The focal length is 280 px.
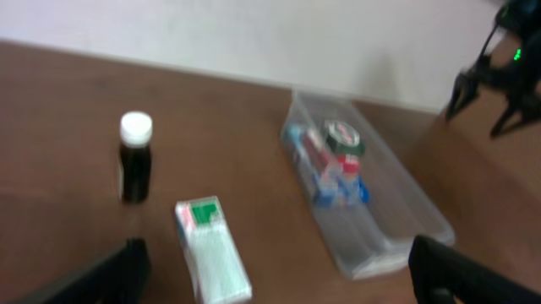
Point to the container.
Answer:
(385, 236)

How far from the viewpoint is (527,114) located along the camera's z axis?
0.455m

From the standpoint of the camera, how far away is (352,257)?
0.353 m

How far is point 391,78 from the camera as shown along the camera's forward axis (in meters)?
0.817

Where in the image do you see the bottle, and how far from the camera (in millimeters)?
[134, 160], 293 millimeters

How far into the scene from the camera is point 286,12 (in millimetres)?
593

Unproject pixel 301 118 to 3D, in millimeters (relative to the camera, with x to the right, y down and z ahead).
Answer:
(51, -59, 470)

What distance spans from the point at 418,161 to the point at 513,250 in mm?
244

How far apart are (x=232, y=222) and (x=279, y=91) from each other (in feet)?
1.379

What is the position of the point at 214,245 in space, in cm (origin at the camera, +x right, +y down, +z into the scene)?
(-6.2, 10.0, 29.7)

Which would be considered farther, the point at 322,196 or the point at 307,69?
the point at 307,69

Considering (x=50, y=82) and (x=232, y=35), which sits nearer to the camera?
(x=50, y=82)

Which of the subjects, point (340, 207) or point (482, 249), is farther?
point (482, 249)

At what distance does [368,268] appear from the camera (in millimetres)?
346

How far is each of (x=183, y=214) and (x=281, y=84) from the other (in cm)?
49.1

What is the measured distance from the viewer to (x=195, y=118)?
50.3 centimetres

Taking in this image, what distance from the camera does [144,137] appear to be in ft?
0.923

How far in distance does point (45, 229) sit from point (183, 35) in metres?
0.432

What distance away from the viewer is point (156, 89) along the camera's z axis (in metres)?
0.527
